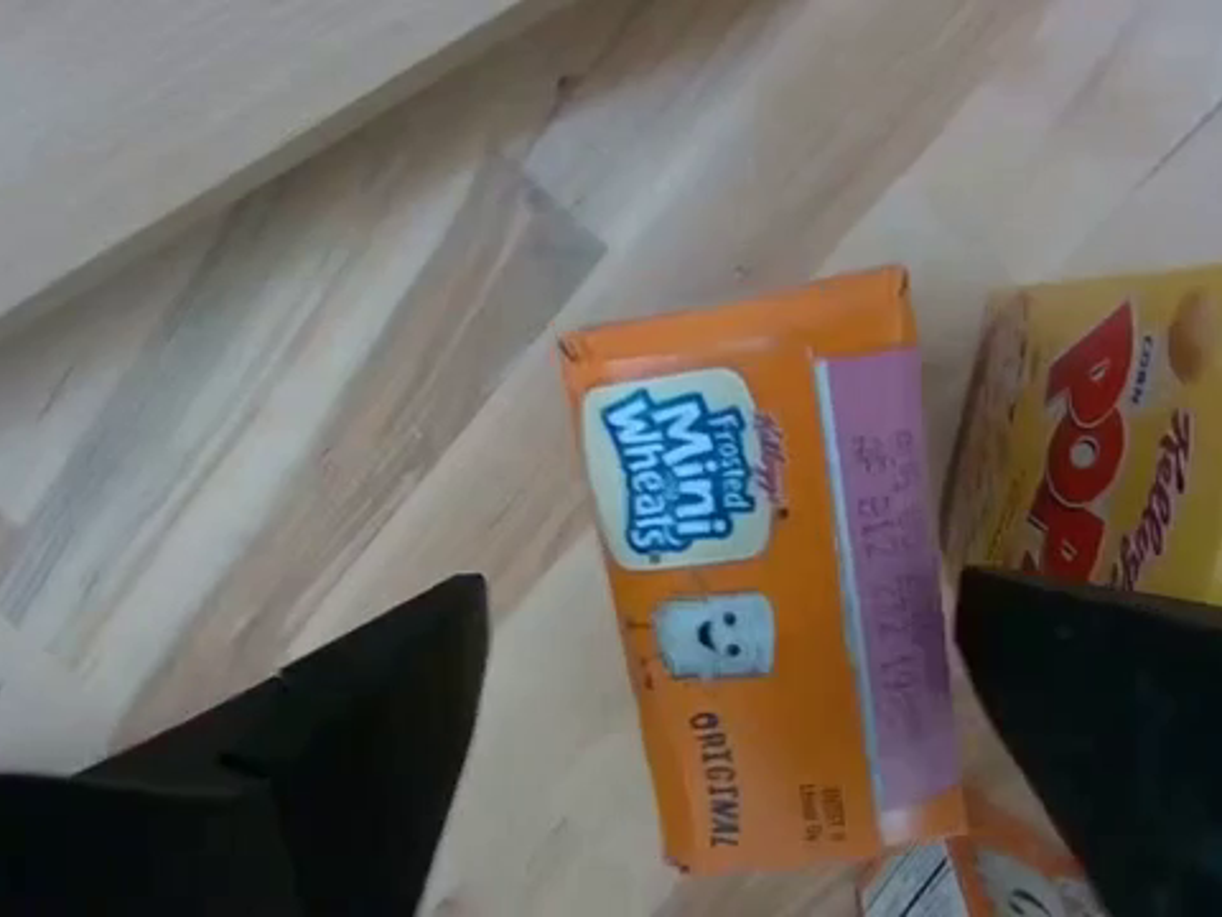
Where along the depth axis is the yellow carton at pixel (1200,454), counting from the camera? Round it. 10 cm
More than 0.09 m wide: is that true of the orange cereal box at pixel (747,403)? Nope
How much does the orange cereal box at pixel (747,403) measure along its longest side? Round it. 7 cm
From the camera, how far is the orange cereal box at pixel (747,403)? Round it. 9 cm
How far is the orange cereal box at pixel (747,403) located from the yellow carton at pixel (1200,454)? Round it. 6 cm
